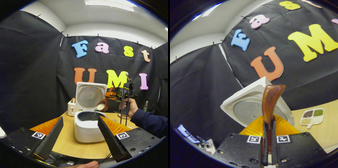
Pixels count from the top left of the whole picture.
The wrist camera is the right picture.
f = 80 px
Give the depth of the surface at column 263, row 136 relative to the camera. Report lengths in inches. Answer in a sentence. Relative to the camera, the surface at column 263, row 136 sits at a depth of 2.7 in.
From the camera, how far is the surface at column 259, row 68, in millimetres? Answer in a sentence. Seen from the camera, the surface at column 259, row 68 lies at a depth of 704 mm.
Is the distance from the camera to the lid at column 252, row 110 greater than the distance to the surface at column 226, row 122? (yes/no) No.
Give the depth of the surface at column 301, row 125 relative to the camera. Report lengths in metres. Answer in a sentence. The surface at column 301, row 125 lies at roughly 0.334 m from the camera.
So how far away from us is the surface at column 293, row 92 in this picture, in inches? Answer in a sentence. The estimated depth of the surface at column 293, row 92 from the camera is 21.6 in.
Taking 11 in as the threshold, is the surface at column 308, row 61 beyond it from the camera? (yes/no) Yes.
